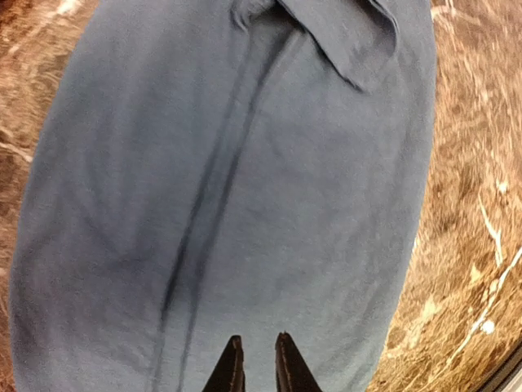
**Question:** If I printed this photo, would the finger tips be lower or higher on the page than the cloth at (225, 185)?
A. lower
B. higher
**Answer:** A. lower

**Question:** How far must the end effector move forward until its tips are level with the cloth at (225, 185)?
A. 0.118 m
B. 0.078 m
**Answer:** B. 0.078 m

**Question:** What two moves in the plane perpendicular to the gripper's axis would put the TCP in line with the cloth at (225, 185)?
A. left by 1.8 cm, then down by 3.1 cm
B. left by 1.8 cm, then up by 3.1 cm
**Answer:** B. left by 1.8 cm, then up by 3.1 cm

